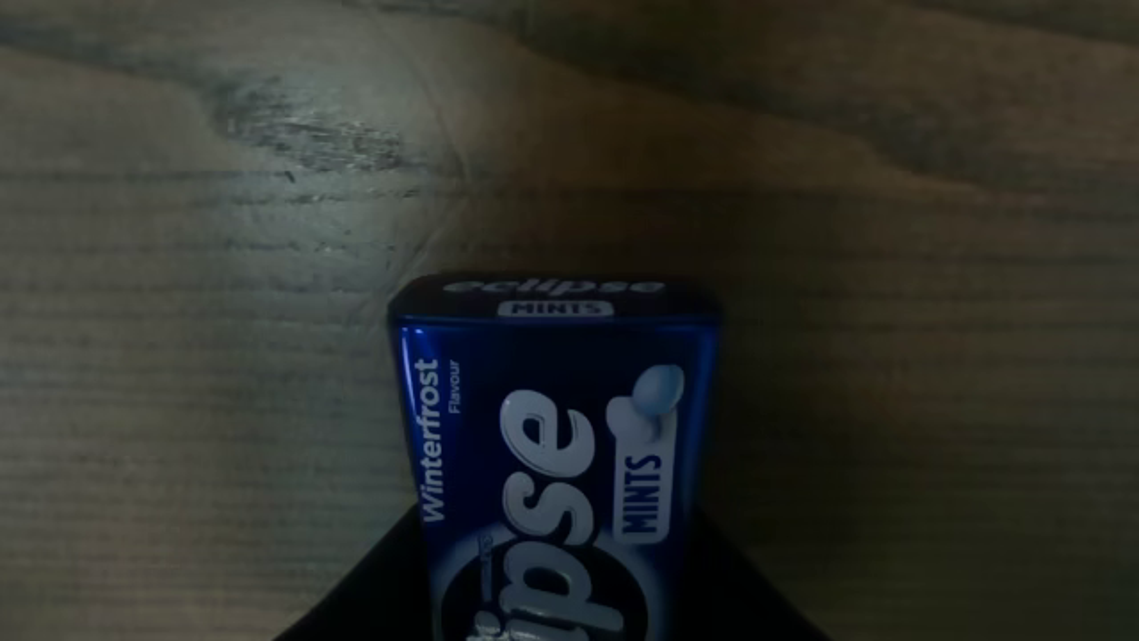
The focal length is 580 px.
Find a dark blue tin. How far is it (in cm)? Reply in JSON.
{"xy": [556, 467], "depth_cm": 6.5}
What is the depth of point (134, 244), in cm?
8.2
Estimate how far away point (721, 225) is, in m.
0.08
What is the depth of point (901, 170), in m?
0.08
